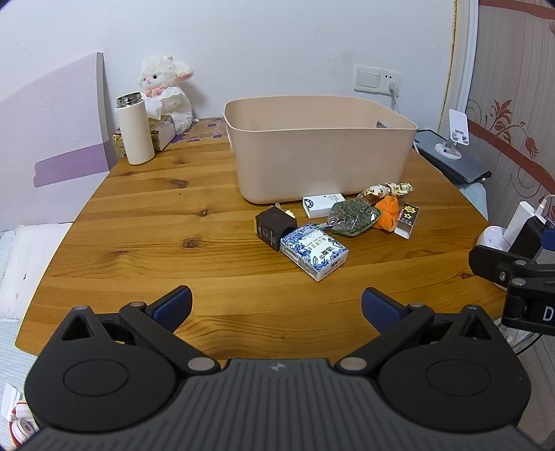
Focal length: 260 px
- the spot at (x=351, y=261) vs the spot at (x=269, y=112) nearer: The spot at (x=351, y=261).
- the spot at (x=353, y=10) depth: 21.3 inches.
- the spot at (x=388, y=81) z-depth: 27.5 inches.
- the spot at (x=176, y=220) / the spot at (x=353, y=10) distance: 29.8 inches.
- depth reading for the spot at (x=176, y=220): 13.7 inches.
